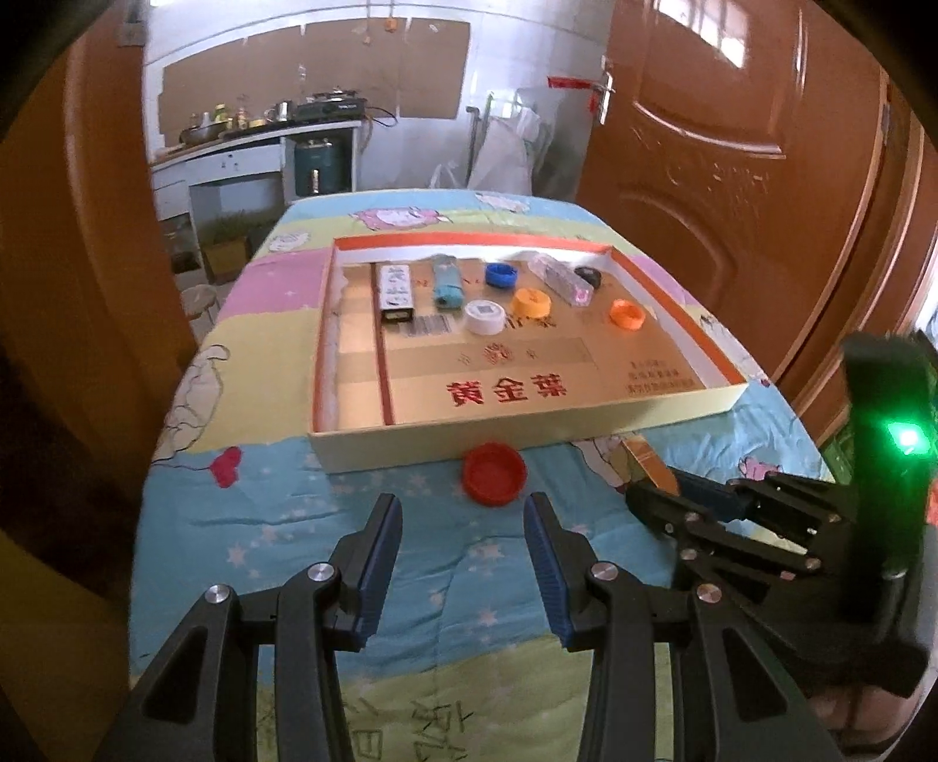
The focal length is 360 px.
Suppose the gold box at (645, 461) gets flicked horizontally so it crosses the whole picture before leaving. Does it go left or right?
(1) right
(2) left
(2) left
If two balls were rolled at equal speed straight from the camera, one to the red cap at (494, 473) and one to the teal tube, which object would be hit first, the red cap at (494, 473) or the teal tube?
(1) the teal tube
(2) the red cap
(2) the red cap
